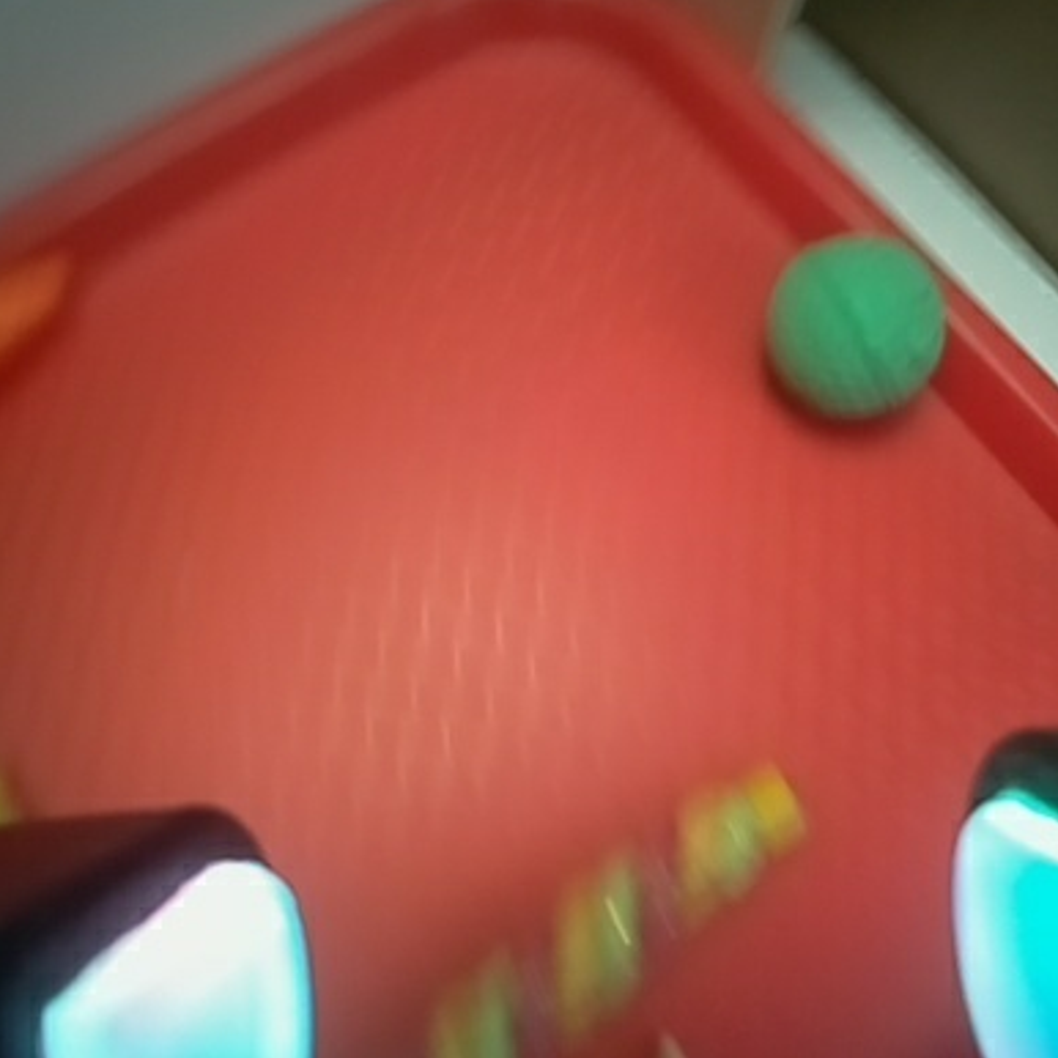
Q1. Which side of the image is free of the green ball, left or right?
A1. left

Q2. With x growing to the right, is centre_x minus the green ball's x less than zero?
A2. yes

